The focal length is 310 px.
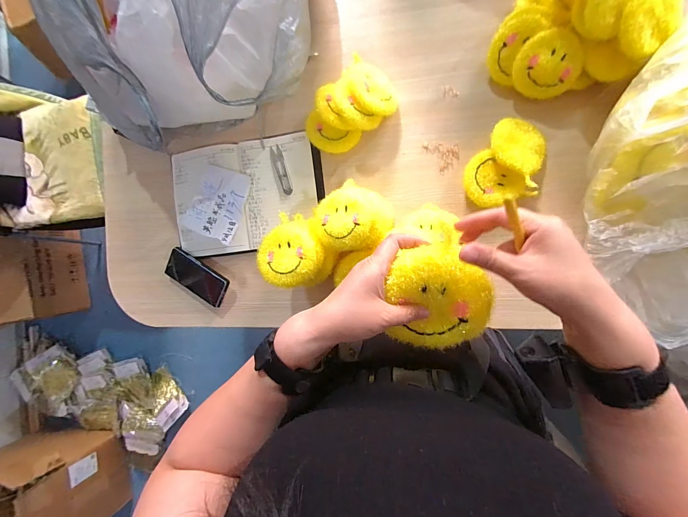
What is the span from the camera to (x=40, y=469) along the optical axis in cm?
123.5

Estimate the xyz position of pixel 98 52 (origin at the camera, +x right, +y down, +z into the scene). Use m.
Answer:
(-0.391, -0.329, 0.494)

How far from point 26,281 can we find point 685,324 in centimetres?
208.6

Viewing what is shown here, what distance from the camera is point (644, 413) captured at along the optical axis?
0.803 feet

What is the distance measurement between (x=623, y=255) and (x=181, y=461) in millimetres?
602

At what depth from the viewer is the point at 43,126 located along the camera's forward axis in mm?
1132

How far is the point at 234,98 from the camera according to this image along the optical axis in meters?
0.539

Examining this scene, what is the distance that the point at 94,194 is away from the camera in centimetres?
109.5

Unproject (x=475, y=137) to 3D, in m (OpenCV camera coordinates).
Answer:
(0.279, -0.257, 0.657)

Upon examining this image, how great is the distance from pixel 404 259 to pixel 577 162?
0.555 metres

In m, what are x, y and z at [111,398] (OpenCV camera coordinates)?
(-1.106, 0.663, 1.473)

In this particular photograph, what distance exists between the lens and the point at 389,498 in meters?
0.209

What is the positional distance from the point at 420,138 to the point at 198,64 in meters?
0.436

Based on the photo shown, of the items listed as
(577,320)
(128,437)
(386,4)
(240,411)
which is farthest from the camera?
(128,437)

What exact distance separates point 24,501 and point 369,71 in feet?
6.386

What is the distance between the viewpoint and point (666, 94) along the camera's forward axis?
435mm

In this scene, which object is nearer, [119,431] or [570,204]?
[570,204]

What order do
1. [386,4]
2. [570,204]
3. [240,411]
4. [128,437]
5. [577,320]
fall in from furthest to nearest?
[128,437]
[386,4]
[570,204]
[240,411]
[577,320]

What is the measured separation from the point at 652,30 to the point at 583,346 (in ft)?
1.915

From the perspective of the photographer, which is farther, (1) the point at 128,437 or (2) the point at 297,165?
(1) the point at 128,437

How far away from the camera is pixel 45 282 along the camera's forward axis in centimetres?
147.6

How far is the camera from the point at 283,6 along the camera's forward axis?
511 mm

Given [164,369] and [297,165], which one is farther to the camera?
[164,369]
